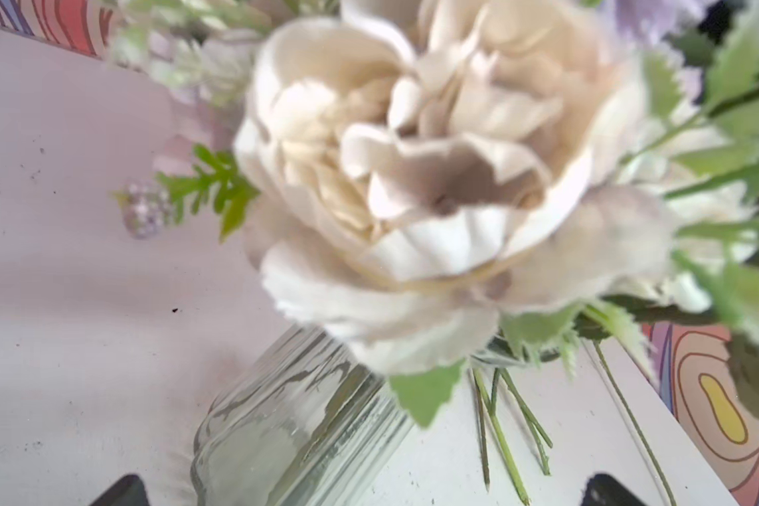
Question: Which of the cream bloom at 505,121 or the vase at 323,440 sits with a smaller gap to the image's lower border?
Answer: The vase

Question: If the camera's far clipping plane were pulled steadily inward, which of the vase at 323,440 or the cream bloom at 505,121 would get clipped first?
Answer: The vase

Question: Would the claim 'the vase at 323,440 sits to the left of the cream bloom at 505,121 from the camera's view' be accurate?
Answer: Yes

Question: If a robot misplaced the cream bloom at 505,121 onto the vase at 323,440's location, which direction in the image fixes it, right or left?
Answer: Right

Question: Would the vase at 323,440 need a longer hook than the cream bloom at 505,121 to pull it in to the camera?
Answer: Yes

